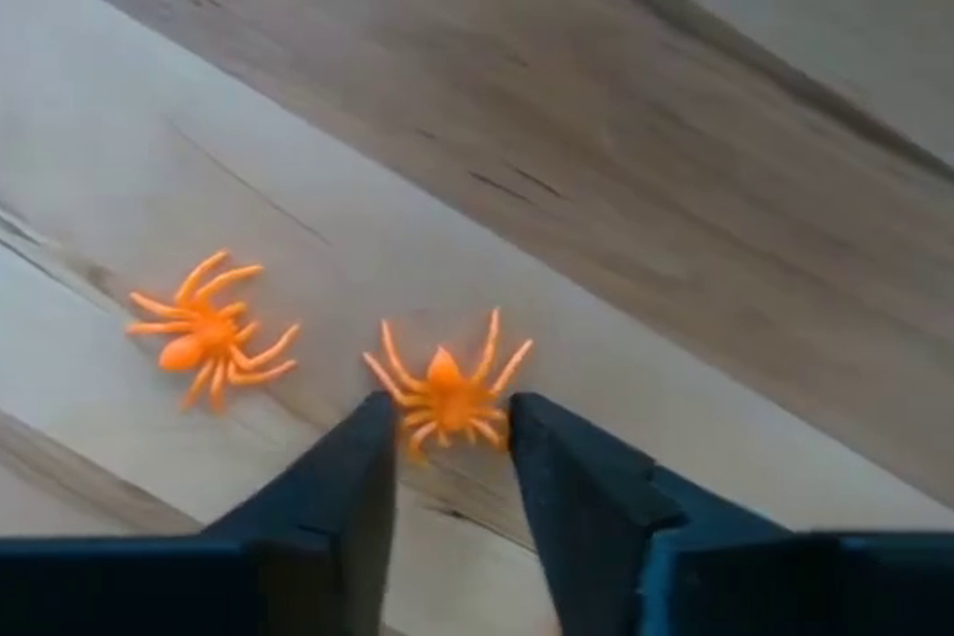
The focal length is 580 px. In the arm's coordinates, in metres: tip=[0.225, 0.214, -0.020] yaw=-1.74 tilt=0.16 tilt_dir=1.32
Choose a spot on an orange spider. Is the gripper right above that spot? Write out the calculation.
Orange spider: pixel (443, 395)
Where the gripper would land: (465, 415)
Error right in the image ≈ -0.005 m
Error up in the image ≈ 0.004 m
Image right, in the arm's axes = (cos(yaw), sin(yaw)) = (cos(-1.74), sin(-1.74)) = (-0.168, -0.986)
Image up, in the arm's axes = (-sin(yaw), cos(yaw)) = (0.986, -0.168)
Move = error right × image right + error up × image up = -0.005 × (-0.168, -0.986) + 0.004 × (0.986, -0.168) = (0.005, 0.004) m
Target = tip + move = (0.225, 0.214) + (0.005, 0.004) = (0.230, 0.218) m
Length of the move = √(0.005² + 0.004²) = 0.006 m
Lined up (within 0.02 m)? 0.006 < 0.02, so yes
